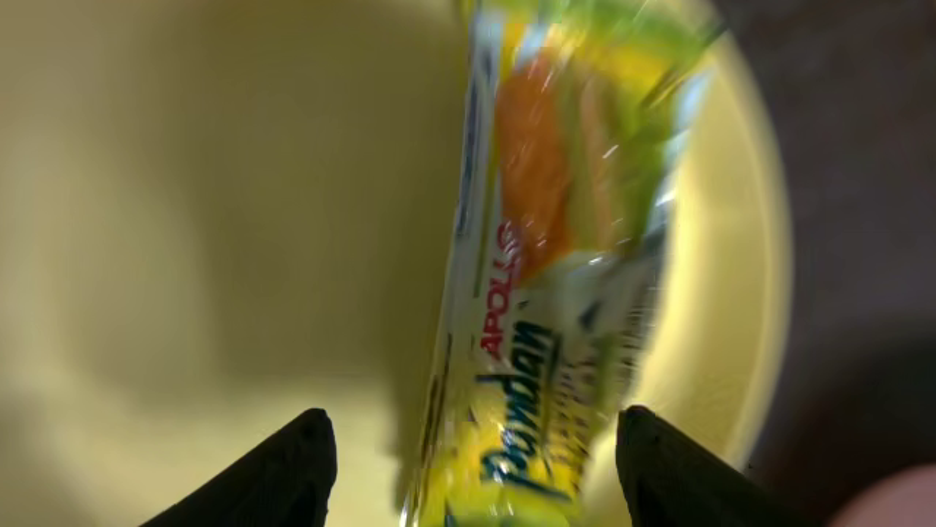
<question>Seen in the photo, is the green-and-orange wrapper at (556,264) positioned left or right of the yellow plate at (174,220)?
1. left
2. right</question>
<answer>2</answer>
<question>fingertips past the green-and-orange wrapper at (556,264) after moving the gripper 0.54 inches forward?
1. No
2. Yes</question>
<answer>1</answer>
